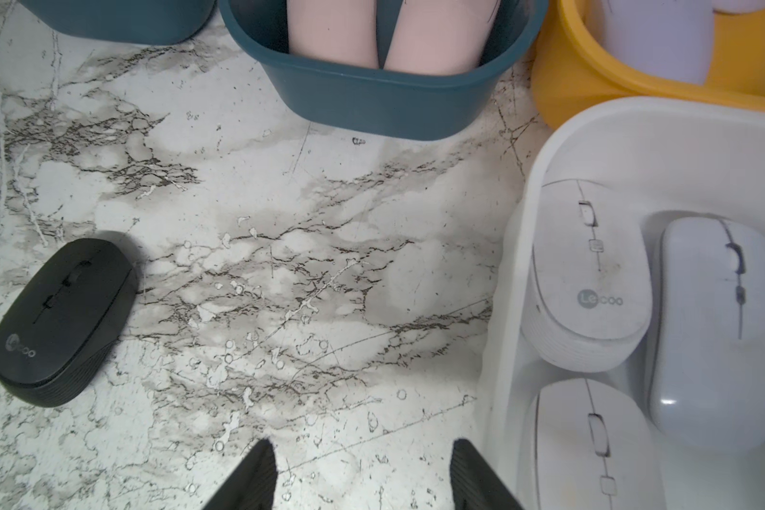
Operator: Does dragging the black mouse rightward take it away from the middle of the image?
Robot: no
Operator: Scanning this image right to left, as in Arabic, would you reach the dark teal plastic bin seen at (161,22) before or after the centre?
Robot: after
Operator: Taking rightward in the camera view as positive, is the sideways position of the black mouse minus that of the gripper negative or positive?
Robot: negative
